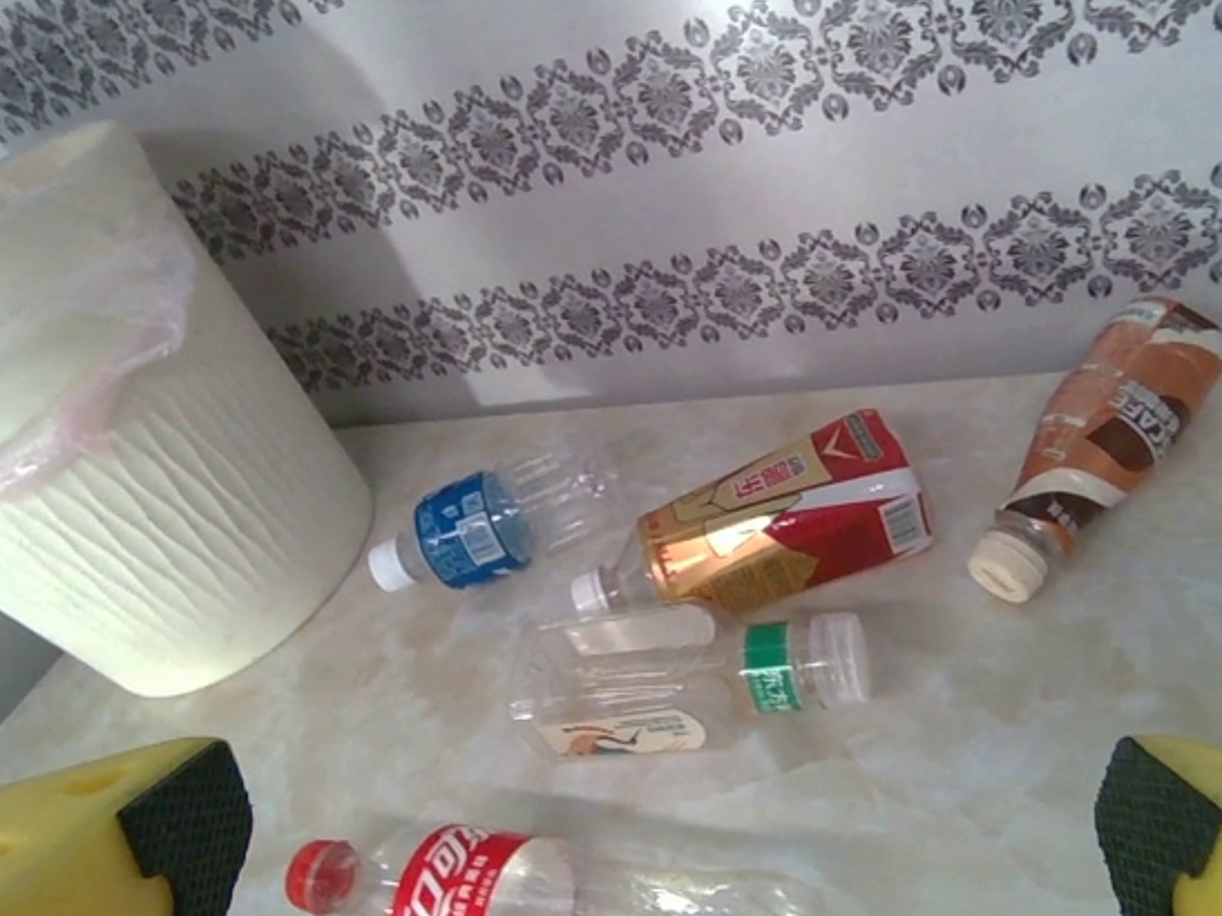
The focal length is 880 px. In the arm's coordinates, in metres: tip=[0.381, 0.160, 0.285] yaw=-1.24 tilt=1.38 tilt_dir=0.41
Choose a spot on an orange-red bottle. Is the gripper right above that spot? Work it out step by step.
Orange-red bottle: at (787, 519)
Where the gripper would land: below the image
Gap right in the image ≈ -0.020 m
Gap up in the image ≈ 0.256 m
Image right, in the arm's axes = (cos(yaw), sin(yaw)) = (cos(-1.24), sin(-1.24)) = (0.325, -0.946)
Image up, in the arm's axes = (-sin(yaw), cos(yaw)) = (0.946, 0.325)
Move = gap right × image right + gap up × image up = -0.020 × (0.325, -0.946) + 0.256 × (0.946, 0.325) = (0.236, 0.102) m
New position = tip + move = (0.381, 0.160) + (0.236, 0.102) = (0.617, 0.262) m
Distance to move = √(0.236² + 0.102²) = 0.257 m
Lined up (within 0.02 m)? 0.257 ≥ 0.02, so no
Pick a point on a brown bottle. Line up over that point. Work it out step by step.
Brown bottle: at (1106, 436)
Where the gripper would land: below the image
Gap right in the image ≈ 0.129 m
Gap up in the image ≈ 0.264 m
Image right, in the arm's axes = (cos(yaw), sin(yaw)) = (cos(-1.24), sin(-1.24)) = (0.325, -0.946)
Image up, in the arm's axes = (-sin(yaw), cos(yaw)) = (0.946, 0.325)
Move = gap right × image right + gap up × image up = 0.129 × (0.325, -0.946) + 0.264 × (0.946, 0.325) = (0.292, -0.036) m
New position = tip + move = (0.381, 0.160) + (0.292, -0.036) = (0.673, 0.124) m
Distance to move = √(0.292² + (-0.036)²) = 0.294 m
Already lined up (within 0.02 m)? 0.294 ≥ 0.02, so no
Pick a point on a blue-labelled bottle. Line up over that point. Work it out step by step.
Blue-labelled bottle: at (474, 521)
Where the gripper would land: below the image
Gap right in the image ≈ -0.202 m
Gap up in the image ≈ 0.329 m
Image right, in the arm's axes = (cos(yaw), sin(yaw)) = (cos(-1.24), sin(-1.24)) = (0.325, -0.946)
Image up, in the arm's axes = (-sin(yaw), cos(yaw)) = (0.946, 0.325)
Move = gap right × image right + gap up × image up = -0.202 × (0.325, -0.946) + 0.329 × (0.946, 0.325) = (0.246, 0.298) m
New position = tip + move = (0.381, 0.160) + (0.246, 0.298) = (0.627, 0.458) m
Distance to move = √(0.246² + 0.298²) = 0.386 m
Already lined up (within 0.02 m)? 0.386 ≥ 0.02, so no
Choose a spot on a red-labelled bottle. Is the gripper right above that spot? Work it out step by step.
Red-labelled bottle: at (526, 910)
Where the gripper would land: below the image
Gap right in the image ≈ -0.148 m
Gap up in the image ≈ 0.106 m
Image right, in the arm's axes = (cos(yaw), sin(yaw)) = (cos(-1.24), sin(-1.24)) = (0.325, -0.946)
Image up, in the arm's axes = (-sin(yaw), cos(yaw)) = (0.946, 0.325)
Move = gap right × image right + gap up × image up = -0.148 × (0.325, -0.946) + 0.106 × (0.946, 0.325) = (0.052, 0.174) m
New position = tip + move = (0.381, 0.160) + (0.052, 0.174) = (0.433, 0.334) m
Distance to move = √(0.052² + 0.174²) = 0.182 m
Lined up (within 0.02 m)? 0.182 ≥ 0.02, so no
